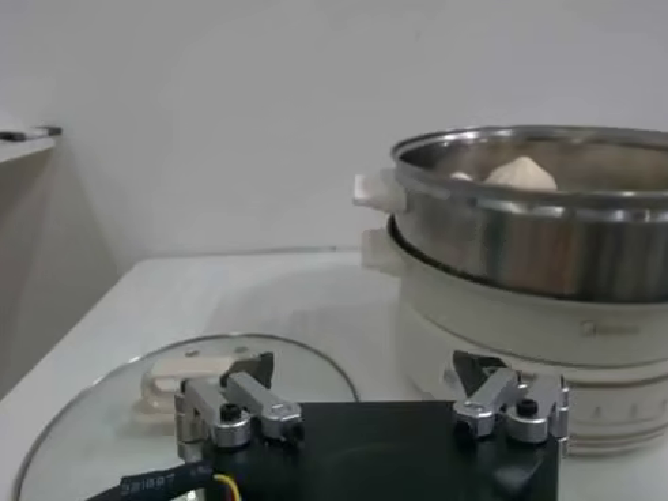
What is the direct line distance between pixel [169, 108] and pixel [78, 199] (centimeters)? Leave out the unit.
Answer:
21.7
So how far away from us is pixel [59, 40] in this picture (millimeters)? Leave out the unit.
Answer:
635
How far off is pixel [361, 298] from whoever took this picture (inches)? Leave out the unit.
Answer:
23.7
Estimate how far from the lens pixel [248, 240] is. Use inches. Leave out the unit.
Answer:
29.5
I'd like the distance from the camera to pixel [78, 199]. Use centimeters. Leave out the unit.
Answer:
72.3
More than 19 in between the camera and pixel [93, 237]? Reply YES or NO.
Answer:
YES
